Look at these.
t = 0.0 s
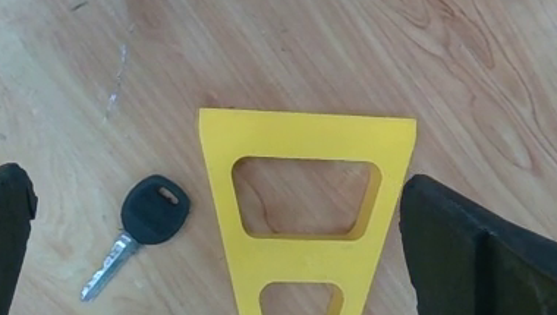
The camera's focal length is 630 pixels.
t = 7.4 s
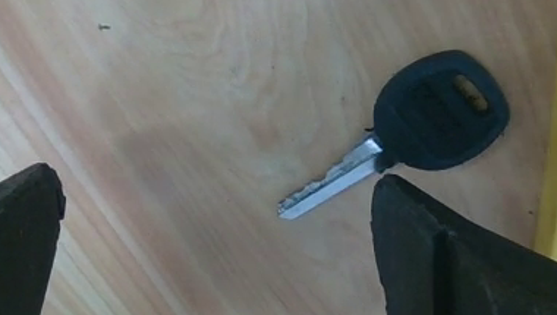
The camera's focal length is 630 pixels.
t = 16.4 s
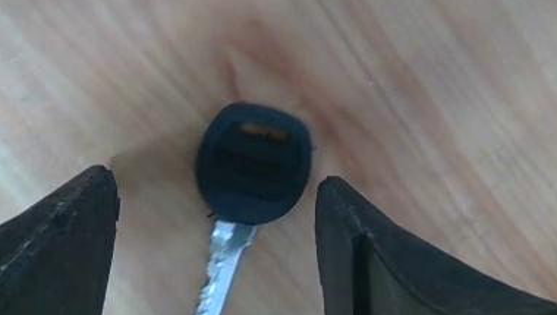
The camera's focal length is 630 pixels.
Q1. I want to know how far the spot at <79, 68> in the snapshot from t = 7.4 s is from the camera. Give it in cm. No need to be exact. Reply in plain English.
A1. Approximately 16 cm.

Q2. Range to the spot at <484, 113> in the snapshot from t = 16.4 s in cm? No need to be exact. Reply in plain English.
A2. 15 cm, roughly.

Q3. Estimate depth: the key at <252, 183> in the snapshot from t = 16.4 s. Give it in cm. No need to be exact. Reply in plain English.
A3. The camera is 15 cm from the key at <252, 183> in the snapshot from t = 16.4 s.

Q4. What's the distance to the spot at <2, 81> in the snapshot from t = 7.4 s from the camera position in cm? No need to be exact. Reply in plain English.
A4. 16 cm from the camera.

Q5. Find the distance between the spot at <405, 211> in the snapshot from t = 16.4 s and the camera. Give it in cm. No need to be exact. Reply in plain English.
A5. The spot at <405, 211> in the snapshot from t = 16.4 s sits about 16 cm away.

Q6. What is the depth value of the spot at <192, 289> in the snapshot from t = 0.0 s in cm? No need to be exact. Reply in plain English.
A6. Approximately 28 cm.

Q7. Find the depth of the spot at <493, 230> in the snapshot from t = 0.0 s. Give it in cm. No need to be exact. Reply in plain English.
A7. Roughly 10 cm from the viewpoint.

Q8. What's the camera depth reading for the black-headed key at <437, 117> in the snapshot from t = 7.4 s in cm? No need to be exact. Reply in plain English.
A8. Estimated at 15 cm.

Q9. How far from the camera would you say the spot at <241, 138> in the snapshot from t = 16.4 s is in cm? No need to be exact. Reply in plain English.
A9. About 15 cm.

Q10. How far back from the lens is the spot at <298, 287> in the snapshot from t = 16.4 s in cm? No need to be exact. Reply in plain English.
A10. Maybe 17 cm.

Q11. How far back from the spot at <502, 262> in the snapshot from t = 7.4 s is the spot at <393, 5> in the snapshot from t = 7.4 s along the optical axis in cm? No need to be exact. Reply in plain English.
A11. My estimate is 5 cm.

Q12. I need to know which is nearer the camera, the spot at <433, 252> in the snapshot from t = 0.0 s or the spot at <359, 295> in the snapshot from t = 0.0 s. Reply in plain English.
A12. It's the spot at <433, 252> in the snapshot from t = 0.0 s.

